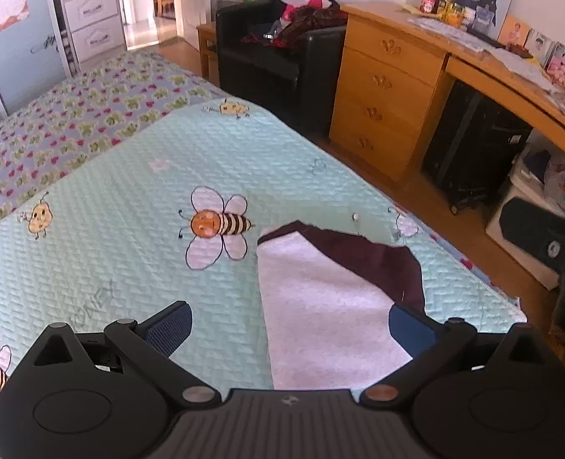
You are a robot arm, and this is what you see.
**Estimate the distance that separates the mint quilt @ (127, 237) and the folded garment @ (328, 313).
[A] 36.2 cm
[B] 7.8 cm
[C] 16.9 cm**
[A]

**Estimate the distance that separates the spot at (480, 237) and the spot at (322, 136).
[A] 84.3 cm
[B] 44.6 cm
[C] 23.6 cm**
[A]

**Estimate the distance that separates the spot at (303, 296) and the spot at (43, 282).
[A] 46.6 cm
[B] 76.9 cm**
[A]

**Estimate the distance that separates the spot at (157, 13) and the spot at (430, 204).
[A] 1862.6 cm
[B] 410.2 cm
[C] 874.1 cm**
[B]

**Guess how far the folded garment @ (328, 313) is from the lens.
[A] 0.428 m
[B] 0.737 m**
[A]

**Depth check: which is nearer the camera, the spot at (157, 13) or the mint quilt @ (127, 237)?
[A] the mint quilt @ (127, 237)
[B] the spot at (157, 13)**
[A]

